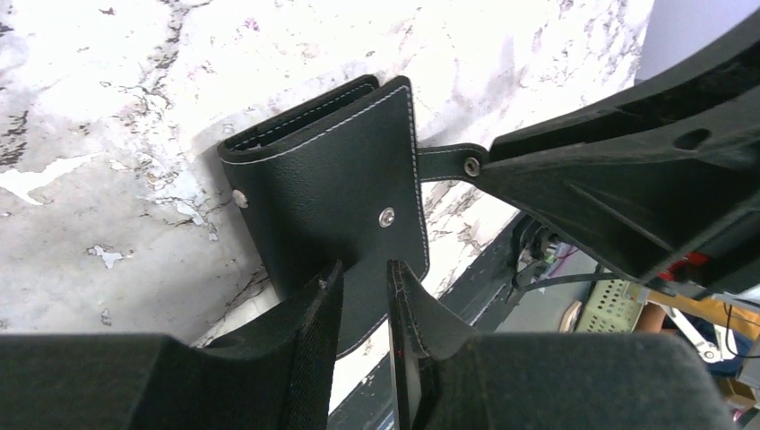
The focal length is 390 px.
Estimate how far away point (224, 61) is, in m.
0.112
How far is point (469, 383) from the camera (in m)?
0.034
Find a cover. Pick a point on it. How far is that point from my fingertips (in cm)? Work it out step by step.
Where the fingertips would meet: pixel (364, 268), depth ≈ 14.9 cm
Cover: pixel (332, 179), depth ≈ 13.3 cm
Ahead = object depth − fingertip depth = 13.3 − 14.9 = -1.6 cm
Right of the fingertips ≈ -1.0 cm
Down from the fingertips ≈ -3.2 cm
Total distance = √(ahead² + right² + down²) = √((-1.6)² + (-1.0)² + (-3.2)²) = 3.7 cm
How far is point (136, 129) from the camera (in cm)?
10.0
